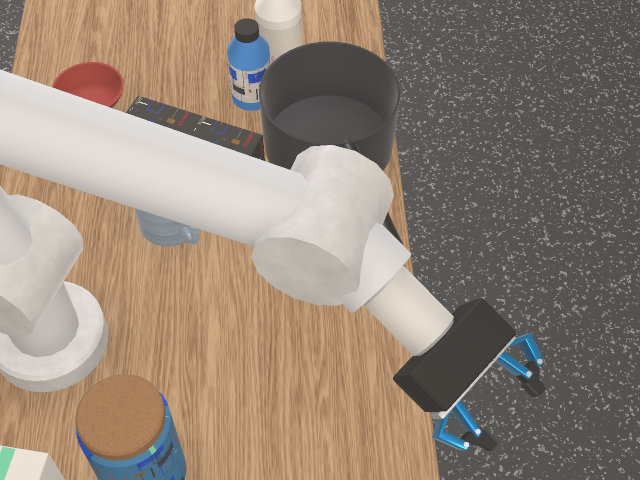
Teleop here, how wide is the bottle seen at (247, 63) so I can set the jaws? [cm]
5.2 cm
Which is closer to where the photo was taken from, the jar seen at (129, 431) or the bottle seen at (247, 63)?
The jar
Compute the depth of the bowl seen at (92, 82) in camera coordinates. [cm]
124.2 cm
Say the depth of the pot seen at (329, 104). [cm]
122.4 cm
